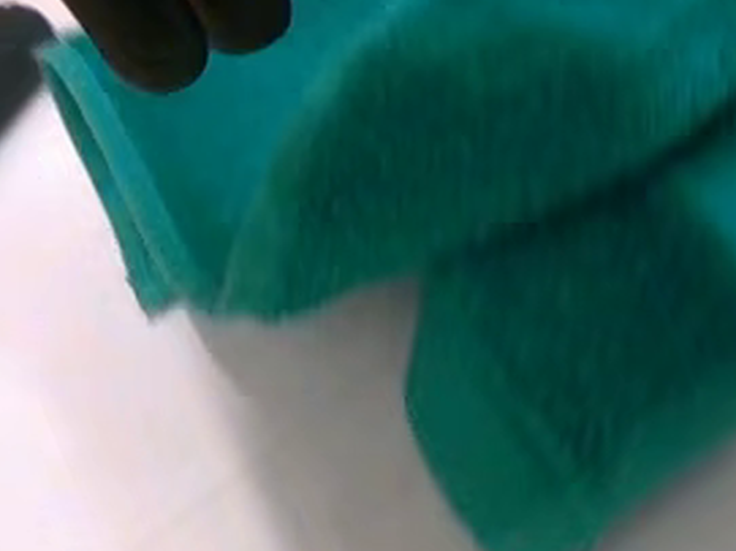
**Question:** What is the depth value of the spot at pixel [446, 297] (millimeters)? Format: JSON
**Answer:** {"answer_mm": 204}

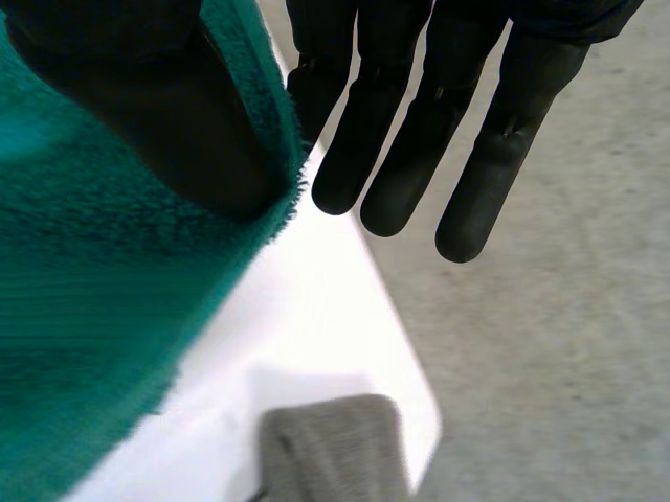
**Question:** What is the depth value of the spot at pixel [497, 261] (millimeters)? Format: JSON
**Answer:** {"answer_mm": 604}

